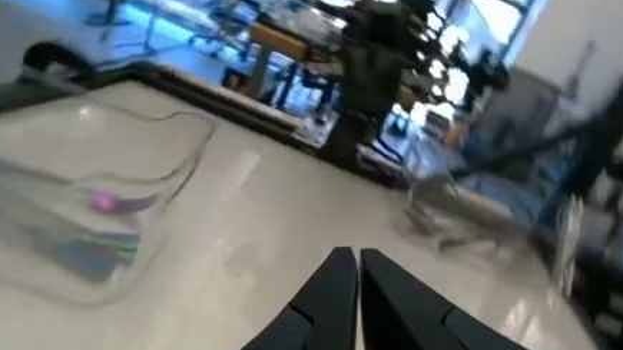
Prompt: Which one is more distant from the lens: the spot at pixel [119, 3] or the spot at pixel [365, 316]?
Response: the spot at pixel [119, 3]

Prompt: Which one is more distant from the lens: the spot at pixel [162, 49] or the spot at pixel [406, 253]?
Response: the spot at pixel [162, 49]

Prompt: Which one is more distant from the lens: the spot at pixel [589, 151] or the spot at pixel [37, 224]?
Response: the spot at pixel [589, 151]

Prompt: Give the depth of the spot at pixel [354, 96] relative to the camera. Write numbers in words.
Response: six hundred eighty-one millimetres

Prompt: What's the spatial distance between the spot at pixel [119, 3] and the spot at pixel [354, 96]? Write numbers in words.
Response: three thousand seven hundred seventy-seven millimetres

